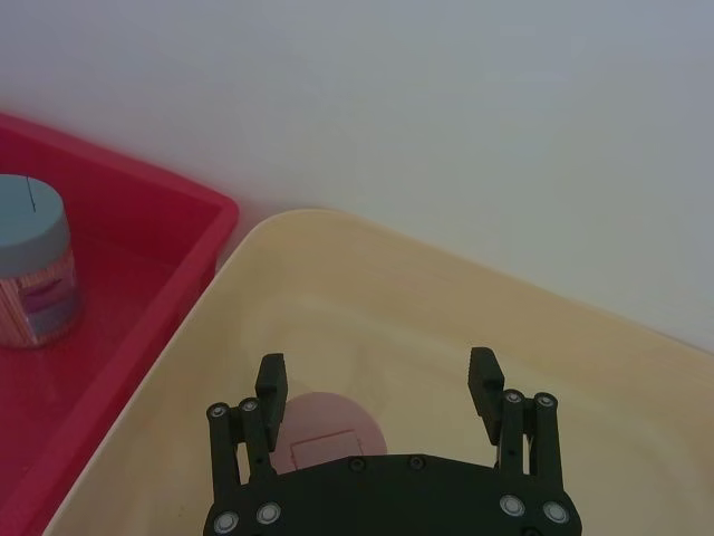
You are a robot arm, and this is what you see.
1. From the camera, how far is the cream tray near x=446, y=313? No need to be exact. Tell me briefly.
Estimated at 12 inches.
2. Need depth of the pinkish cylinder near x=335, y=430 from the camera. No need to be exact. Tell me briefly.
7 inches from the camera.
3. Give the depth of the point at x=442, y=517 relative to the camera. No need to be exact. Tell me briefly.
4 inches, roughly.
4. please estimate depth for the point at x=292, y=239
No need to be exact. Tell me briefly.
I'd estimate 11 inches.
